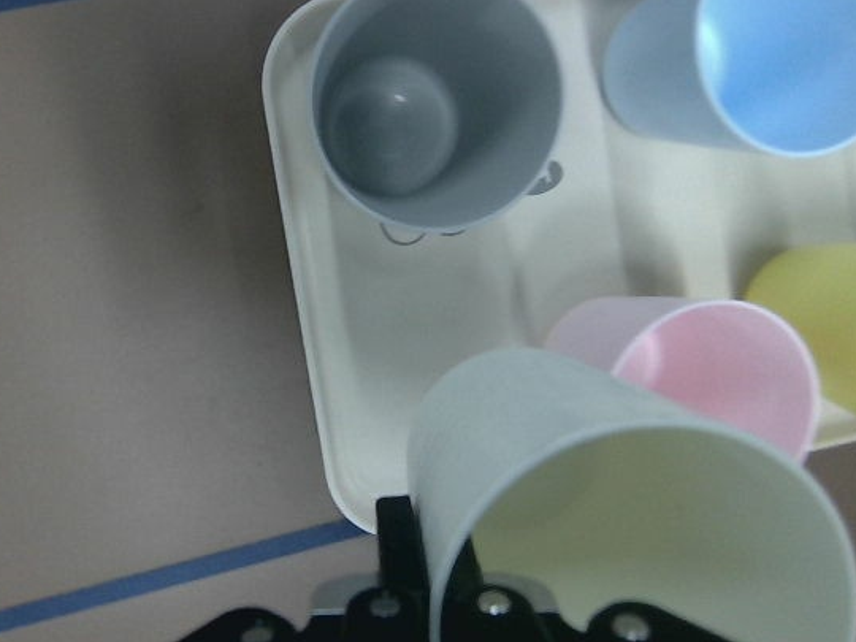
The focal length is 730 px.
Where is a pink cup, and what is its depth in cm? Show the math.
Location: (725, 359)
Edges: (592, 300), (818, 401)
Span in the image = √((818 − 592)² + (401 − 300)²) = 248 px
True span ≈ 8.5 cm
Distance from the camera = focal length × true span / span in the image = 730 × 8.5 / 248 = 25.0 cm
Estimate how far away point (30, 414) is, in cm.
28.4
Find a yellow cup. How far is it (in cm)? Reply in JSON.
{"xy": [812, 284], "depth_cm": 27.5}
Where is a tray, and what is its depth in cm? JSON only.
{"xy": [647, 216], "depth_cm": 30.8}
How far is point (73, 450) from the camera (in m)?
0.29
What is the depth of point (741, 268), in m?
0.32
